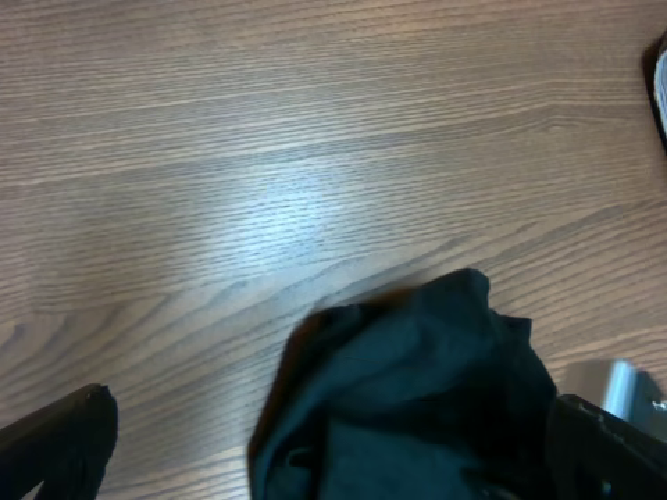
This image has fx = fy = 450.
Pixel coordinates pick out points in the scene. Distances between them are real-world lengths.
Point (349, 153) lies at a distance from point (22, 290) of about 25 centimeters.
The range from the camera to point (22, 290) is 30 centimeters.
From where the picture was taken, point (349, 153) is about 36 centimeters away.
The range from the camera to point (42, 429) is 7 centimeters.
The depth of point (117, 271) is 31 centimeters.
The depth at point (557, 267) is 40 centimeters.
